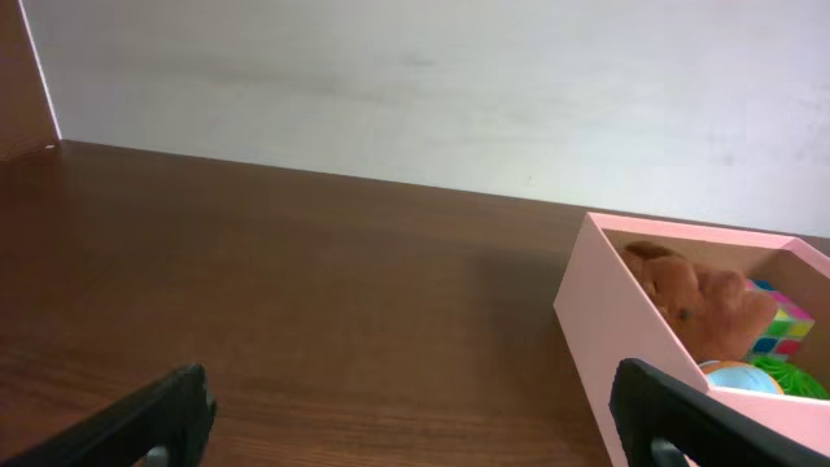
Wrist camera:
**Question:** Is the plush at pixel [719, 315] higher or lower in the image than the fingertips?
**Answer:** The plush at pixel [719, 315] is higher in the image.

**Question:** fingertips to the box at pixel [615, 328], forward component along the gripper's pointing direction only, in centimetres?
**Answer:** Around 16.4 cm to go.

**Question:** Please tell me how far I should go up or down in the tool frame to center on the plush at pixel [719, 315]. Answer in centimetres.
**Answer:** Shift 11.2 cm down.

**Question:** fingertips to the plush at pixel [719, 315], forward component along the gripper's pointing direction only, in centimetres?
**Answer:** Around 17.4 cm to go.

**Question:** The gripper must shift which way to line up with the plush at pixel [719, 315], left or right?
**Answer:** Hmm, right.

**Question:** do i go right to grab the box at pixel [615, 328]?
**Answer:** Yes

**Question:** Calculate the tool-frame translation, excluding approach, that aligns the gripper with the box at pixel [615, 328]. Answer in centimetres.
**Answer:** Shift 13.7 cm right and 11.5 cm down.

